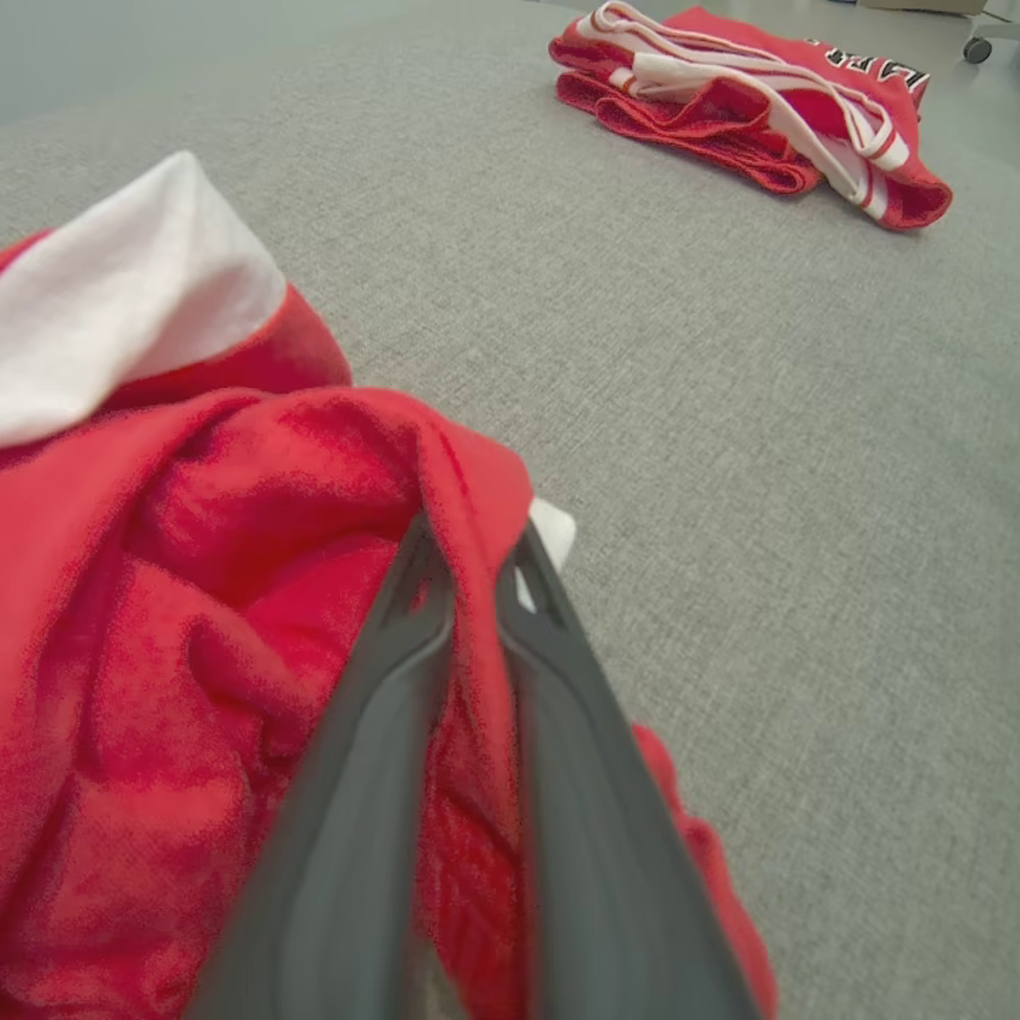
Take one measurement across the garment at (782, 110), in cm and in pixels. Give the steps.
True size ~ 17.6 cm
Opposite edges: (555, 40), (919, 153)
Size in the image = sqrt((919 - 555)**2 + (153 - 40)**2) = 381 px
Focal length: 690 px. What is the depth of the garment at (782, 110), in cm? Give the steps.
Depth = focal length * true size / size in the image = 690 * 17.6 / 381 = 31.9 cm
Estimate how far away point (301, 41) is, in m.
0.389
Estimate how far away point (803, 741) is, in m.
0.150
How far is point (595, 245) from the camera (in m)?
0.254
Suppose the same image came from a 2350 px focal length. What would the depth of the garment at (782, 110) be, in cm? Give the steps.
Depth = focal length * true size / size in the image = 2350 * 17.6 / 381 = 108.6 cm
